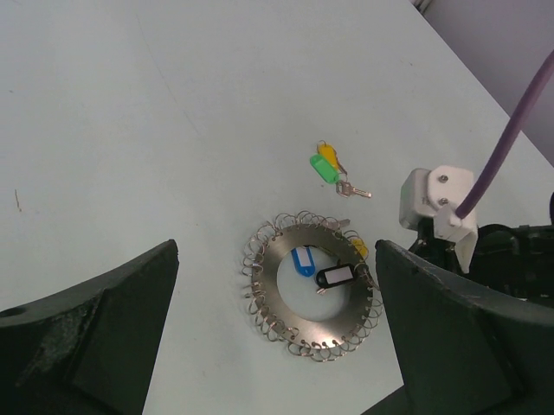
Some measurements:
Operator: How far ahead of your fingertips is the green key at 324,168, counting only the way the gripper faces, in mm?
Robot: Roughly 252 mm.
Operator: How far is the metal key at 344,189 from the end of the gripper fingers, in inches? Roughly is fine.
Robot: Roughly 13 in.
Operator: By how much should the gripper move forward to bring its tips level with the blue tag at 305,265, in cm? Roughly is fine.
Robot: Roughly 11 cm.
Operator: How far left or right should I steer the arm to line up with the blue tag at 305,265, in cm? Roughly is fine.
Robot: Right 3 cm.
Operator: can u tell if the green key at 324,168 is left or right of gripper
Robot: Right.
